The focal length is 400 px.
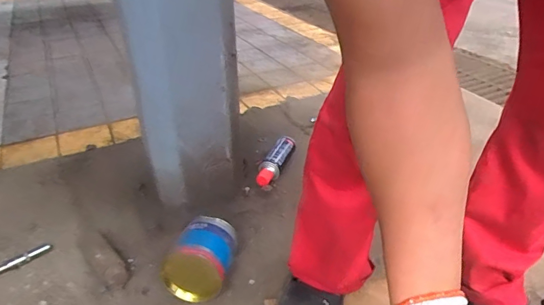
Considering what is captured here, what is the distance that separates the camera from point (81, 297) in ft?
2.467

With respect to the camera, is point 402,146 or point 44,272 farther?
point 44,272

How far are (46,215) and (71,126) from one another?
47.1 centimetres

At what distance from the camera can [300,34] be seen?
7.083 ft

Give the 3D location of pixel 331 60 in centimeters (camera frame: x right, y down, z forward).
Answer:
(26.3, -40.5, 178.2)

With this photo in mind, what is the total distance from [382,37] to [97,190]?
3.072 ft

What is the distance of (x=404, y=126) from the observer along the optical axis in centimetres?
33.7

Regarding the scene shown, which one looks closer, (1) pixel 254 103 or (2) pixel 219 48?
(2) pixel 219 48

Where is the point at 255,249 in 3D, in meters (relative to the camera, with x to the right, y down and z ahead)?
(-0.034, 0.207, 0.857)

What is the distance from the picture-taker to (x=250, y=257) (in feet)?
2.765

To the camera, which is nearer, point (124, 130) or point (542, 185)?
point (542, 185)

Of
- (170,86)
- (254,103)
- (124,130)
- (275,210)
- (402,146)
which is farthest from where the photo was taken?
(254,103)

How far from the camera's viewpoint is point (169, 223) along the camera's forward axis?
35.43 inches

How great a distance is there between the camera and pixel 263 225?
2.995ft

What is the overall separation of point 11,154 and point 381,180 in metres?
1.236

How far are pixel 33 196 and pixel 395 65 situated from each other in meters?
1.022

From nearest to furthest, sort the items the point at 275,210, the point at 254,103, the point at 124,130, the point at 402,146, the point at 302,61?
the point at 402,146, the point at 275,210, the point at 124,130, the point at 254,103, the point at 302,61

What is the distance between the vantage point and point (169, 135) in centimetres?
80.0

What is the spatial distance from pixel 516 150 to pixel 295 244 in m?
0.361

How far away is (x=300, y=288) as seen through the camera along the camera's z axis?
694 millimetres

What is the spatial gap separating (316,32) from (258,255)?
62.55 inches

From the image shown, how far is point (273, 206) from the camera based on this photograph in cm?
95.4

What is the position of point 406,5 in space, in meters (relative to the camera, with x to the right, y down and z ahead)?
(0.103, -0.112, 0.309)
